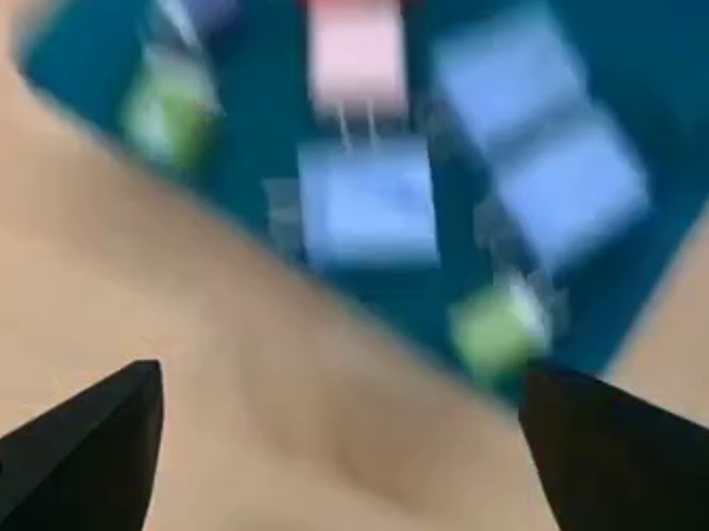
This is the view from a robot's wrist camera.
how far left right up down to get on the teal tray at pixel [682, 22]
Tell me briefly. The move is 16.4 cm right and 5.3 cm up.
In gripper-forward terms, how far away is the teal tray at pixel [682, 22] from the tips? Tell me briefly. 22.7 cm.
